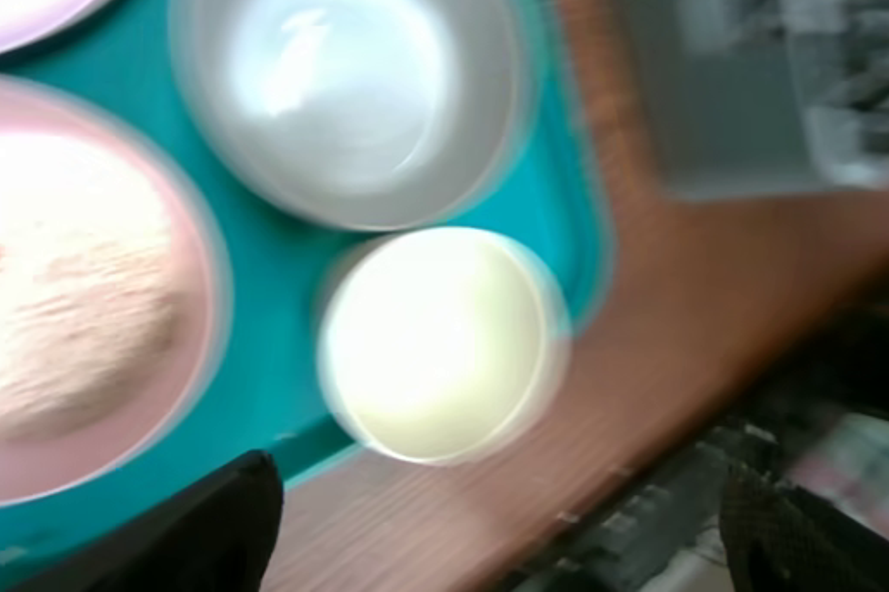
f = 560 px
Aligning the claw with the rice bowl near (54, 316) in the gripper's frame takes 6.0 inches to the left and 0.8 inches down.
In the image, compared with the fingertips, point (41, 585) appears lower.
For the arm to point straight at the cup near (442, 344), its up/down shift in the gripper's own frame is 1.2 inches down.
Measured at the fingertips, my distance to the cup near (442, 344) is 3.9 inches.
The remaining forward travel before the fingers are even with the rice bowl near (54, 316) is 3.6 inches.
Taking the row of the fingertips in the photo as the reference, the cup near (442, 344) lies above it.
